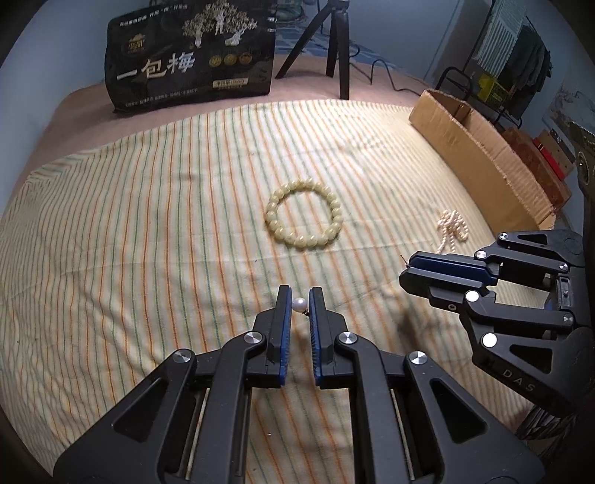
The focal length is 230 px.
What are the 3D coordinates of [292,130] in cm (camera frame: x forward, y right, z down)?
(22.6, -0.5, -11.0)

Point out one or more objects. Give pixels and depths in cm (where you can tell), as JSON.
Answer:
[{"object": "striped cloth", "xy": [148, 223], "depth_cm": 14.5}, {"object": "black printed bag", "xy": [191, 55], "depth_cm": 20.3}, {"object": "black tripod", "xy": [335, 40]}, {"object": "white pearl earring", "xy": [299, 305]}, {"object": "pale yellow bead bracelet", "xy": [303, 216]}]

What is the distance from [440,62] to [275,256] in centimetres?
241.1

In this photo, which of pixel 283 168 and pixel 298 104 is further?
pixel 298 104

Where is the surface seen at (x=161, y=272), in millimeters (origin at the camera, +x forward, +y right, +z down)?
(130, -90, 25)

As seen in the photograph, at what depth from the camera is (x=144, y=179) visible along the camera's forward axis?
0.538 ft

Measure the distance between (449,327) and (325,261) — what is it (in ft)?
0.377

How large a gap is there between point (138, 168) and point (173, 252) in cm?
10.2

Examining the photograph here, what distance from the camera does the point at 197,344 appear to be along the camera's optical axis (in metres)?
0.113

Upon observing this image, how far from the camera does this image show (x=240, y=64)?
0.228 meters

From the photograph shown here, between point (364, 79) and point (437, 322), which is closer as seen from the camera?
point (437, 322)

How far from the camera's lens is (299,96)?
285mm

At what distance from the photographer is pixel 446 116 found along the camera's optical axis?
0.217 m

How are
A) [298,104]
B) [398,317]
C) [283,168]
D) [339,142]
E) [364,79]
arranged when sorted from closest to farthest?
1. [398,317]
2. [283,168]
3. [339,142]
4. [298,104]
5. [364,79]

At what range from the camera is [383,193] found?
19.8 centimetres

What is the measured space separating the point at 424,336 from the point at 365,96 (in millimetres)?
367

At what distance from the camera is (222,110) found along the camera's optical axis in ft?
0.748

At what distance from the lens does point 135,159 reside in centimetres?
17.3
